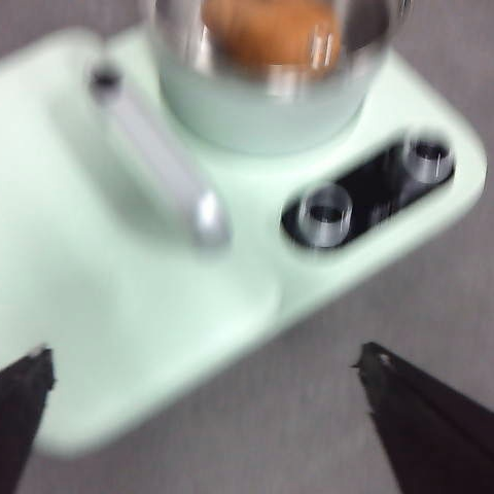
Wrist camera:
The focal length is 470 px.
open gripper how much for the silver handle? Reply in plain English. The true width of the silver handle is 2.2 cm.
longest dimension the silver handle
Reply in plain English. The overall length of the silver handle works out to 13.0 cm.
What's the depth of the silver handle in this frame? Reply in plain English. The silver handle sits 24.2 cm from the camera.
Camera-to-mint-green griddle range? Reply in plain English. The mint-green griddle lies at roughly 28.1 cm from the camera.
